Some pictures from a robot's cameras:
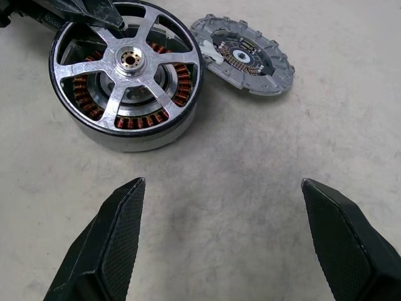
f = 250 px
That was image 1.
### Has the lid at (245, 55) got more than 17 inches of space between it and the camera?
Nope.

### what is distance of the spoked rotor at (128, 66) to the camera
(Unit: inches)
Looks like 5.5 inches.

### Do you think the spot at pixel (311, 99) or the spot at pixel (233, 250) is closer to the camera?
The spot at pixel (233, 250) is nearer.

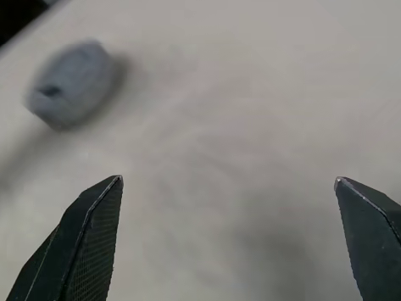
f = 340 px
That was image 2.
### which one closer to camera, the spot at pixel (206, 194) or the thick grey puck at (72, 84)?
The spot at pixel (206, 194) is in front.

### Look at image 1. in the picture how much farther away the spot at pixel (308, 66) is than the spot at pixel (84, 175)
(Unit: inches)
3.0 inches behind.

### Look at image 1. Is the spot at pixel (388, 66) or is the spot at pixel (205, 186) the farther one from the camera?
The spot at pixel (388, 66).

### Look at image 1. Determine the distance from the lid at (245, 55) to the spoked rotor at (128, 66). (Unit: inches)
Estimated: 4.1 inches.

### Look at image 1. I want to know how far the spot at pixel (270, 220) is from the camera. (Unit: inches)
6.0 inches or so.

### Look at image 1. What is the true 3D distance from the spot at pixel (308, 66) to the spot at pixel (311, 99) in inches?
Close to 1.6 inches.

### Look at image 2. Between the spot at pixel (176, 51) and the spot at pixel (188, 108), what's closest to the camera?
The closer one is the spot at pixel (188, 108).

